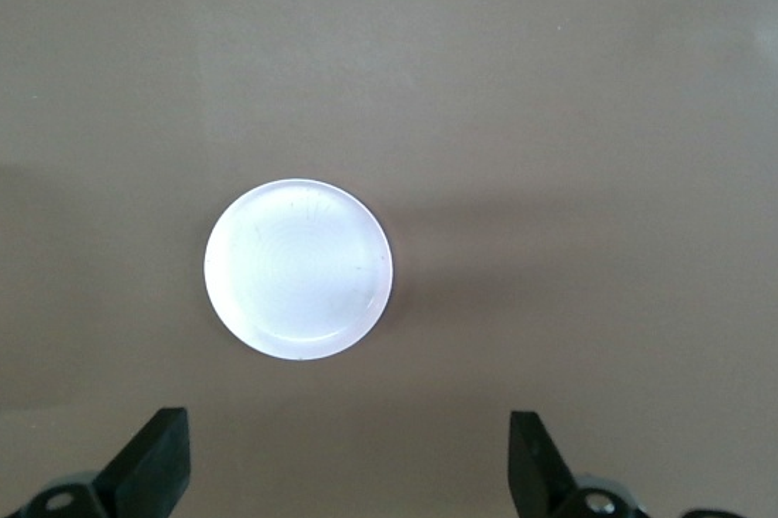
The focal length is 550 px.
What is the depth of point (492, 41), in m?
0.523
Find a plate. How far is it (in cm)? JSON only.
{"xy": [297, 254], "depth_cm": 55.3}
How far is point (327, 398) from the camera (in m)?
0.584
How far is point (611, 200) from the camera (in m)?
0.555
